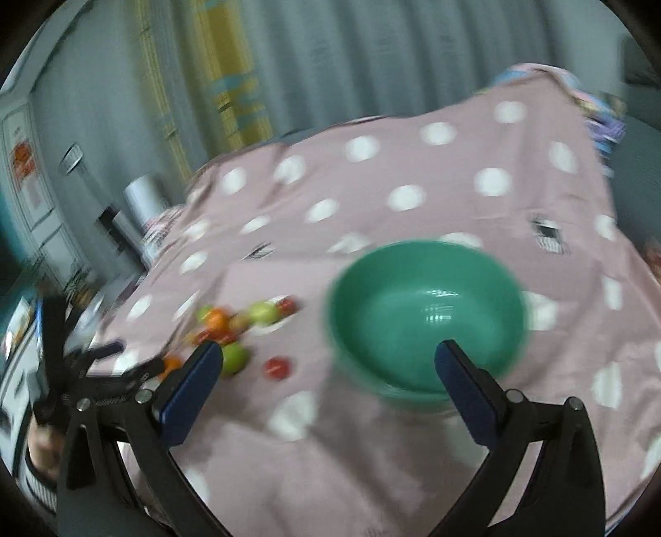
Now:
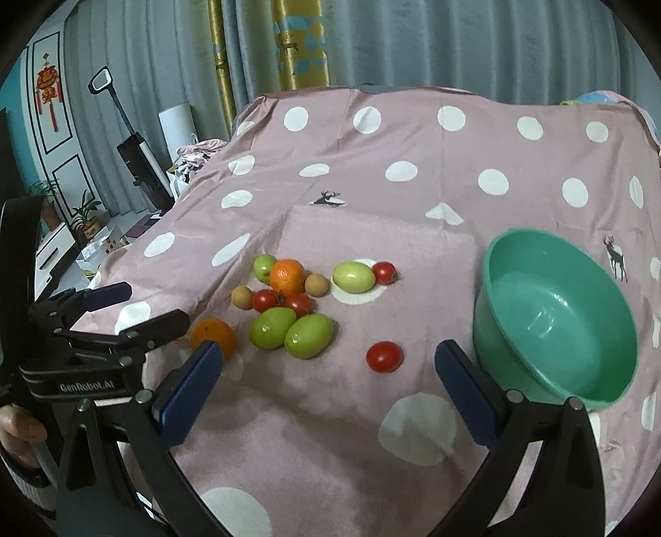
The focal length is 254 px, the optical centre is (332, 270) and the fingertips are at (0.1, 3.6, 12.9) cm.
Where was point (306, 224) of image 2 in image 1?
[236, 277]
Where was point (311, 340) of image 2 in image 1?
[229, 363]
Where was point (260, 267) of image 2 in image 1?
[202, 315]
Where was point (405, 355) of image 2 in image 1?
[295, 365]
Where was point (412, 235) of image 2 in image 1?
[314, 269]
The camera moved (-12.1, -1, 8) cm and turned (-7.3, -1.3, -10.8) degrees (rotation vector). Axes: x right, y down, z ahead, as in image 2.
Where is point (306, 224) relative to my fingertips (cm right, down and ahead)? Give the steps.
Match in image 1: (236, 277)
Lens distortion: too large to triangulate
Estimated depth ≈ 36.9 cm
Right of the camera = (x - centre x) × depth / focal length = (306 - 332) × 36.9 / 254 = -3.8 cm
Down from the camera = (y - centre y) × depth / focal length = (224 - 270) × 36.9 / 254 = -6.7 cm
From the fingertips = (right, down, depth) - fingertips = (-3.8, -6.7, 36.9) - (0.1, 3.6, 12.9) = (-3.9, -10.3, 24.0) cm
If I closed now, would that point be between the fingertips? no
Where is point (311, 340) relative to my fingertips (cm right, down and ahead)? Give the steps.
Match in image 1: (229, 363)
Lens distortion: too large to triangulate
Estimated depth ≈ 21.6 cm
Right of the camera ≈ -1.9 cm
Down from the camera ≈ 6.1 cm
From the fingertips = (right, down, depth) - fingertips = (-1.9, 6.1, 21.6) - (0.1, 3.6, 12.9) = (-2.0, 2.5, 8.7) cm
If I closed now, would that point be between the fingertips? no
